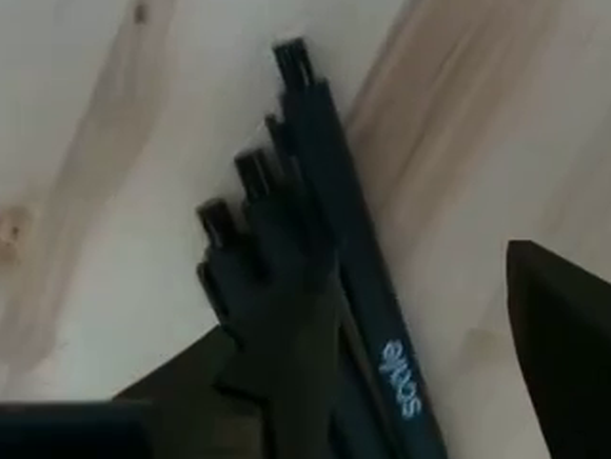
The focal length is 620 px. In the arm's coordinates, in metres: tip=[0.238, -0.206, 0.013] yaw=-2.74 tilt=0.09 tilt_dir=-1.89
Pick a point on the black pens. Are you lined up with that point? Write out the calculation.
Black pens: at (345, 216)
Where the gripper would land: (402, 214)
Error right in the image ≈ -0.012 m
Error up in the image ≈ 0.002 m
Image right, in the arm's axes = (cos(yaw), sin(yaw)) = (cos(-2.74), sin(-2.74)) = (-0.920, -0.391)
Image up, in the arm's axes = (-sin(yaw), cos(yaw)) = (0.391, -0.920)
Move = error right · image right + error up · image up = -0.012 · (-0.920, -0.391) + 0.002 · (0.391, -0.920) = (0.012, 0.003) m
Goal = tip + move = (0.238, -0.206) + (0.012, 0.003) = (0.250, -0.203) m
Length of the move = √(0.012² + 0.003²) = 0.012 m
Lined up (within 0.02 m)? 0.012 < 0.02, so yes
